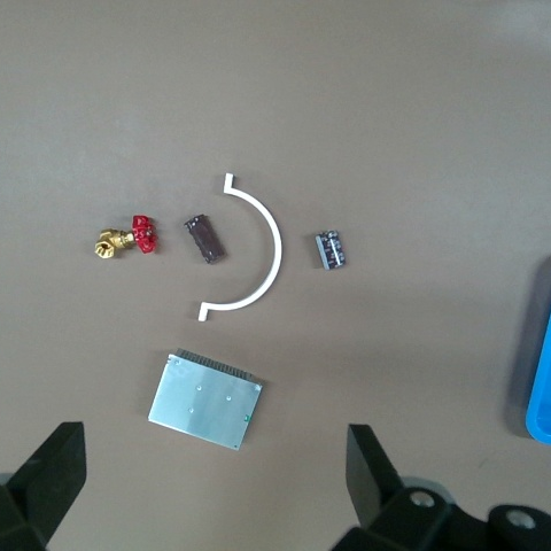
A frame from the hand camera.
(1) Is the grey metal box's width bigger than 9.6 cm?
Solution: Yes.
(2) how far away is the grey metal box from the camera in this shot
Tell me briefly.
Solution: Roughly 59.4 cm.
